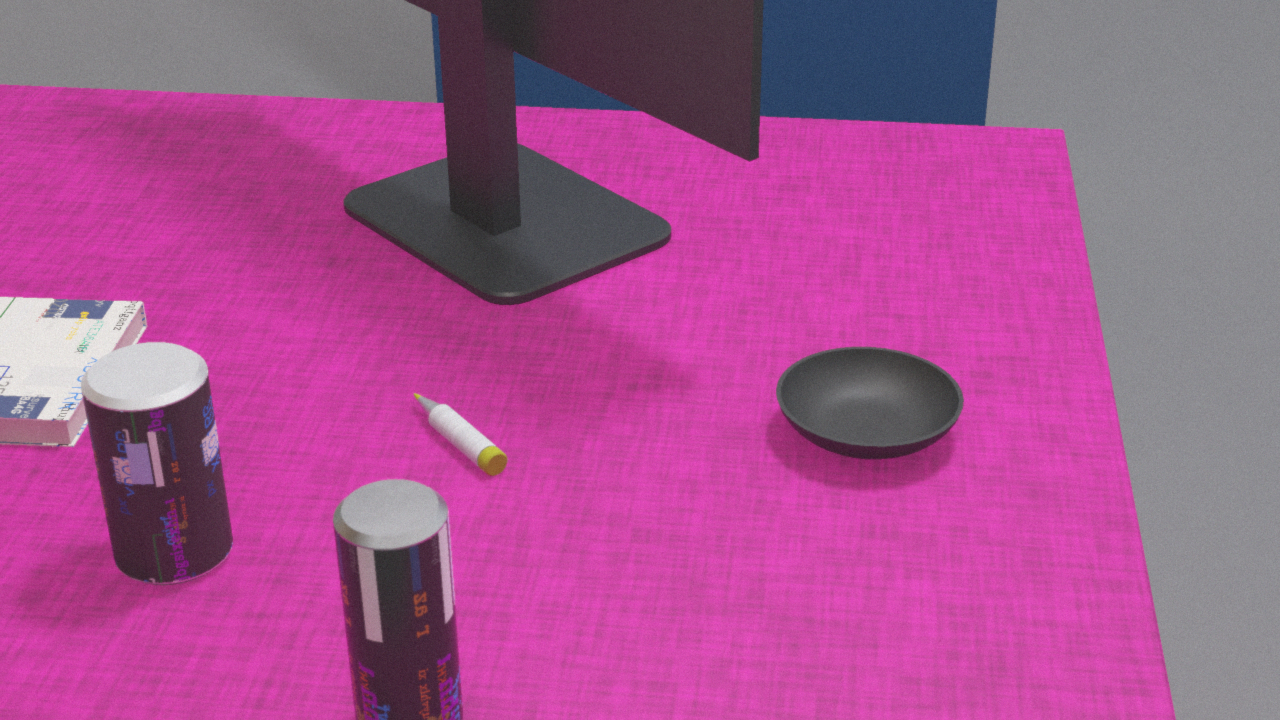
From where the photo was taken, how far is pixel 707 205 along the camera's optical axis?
4.646 ft

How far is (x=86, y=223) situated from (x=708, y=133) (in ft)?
1.711

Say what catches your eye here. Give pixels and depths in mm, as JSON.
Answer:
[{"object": "bowl", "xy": [869, 401], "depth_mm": 1167}]

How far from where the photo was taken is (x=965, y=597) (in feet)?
3.295

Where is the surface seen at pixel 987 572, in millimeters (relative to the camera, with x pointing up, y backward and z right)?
(-118, -1023, 193)

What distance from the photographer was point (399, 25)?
3.465 meters

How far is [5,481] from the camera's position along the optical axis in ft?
3.623

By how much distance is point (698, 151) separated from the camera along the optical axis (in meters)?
1.501

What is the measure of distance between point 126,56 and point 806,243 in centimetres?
229.1

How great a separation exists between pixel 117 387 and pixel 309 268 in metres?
0.379

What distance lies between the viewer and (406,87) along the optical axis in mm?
3210

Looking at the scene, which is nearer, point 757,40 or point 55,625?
point 55,625

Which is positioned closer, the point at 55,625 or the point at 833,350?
the point at 55,625

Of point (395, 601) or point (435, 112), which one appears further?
point (435, 112)

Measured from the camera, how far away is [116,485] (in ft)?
3.224

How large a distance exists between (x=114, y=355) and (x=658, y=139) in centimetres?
63.4

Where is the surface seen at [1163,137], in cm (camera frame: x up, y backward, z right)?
(36.4, -301.1, 85.7)

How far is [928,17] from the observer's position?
2.676 metres
